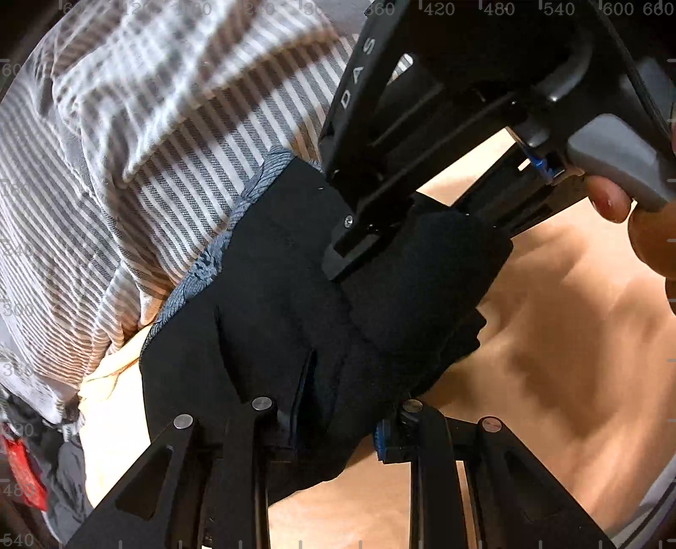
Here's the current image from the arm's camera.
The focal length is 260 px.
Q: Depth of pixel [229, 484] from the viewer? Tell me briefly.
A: The camera is 4.4 centimetres from pixel [229, 484].
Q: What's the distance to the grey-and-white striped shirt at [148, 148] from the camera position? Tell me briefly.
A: 18.8 centimetres or so.
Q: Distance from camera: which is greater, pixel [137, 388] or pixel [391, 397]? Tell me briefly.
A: Pixel [137, 388].
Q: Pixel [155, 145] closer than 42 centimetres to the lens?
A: Yes.
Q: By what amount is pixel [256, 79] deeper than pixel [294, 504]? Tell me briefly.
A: Approximately 6.3 centimetres.
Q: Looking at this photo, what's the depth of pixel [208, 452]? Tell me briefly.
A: It's 6.2 centimetres away.
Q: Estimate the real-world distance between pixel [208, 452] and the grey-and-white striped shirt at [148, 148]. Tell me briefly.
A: About 28.3 centimetres, straight-line.
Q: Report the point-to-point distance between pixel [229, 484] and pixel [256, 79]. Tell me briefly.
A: Best guess: 30.8 centimetres.
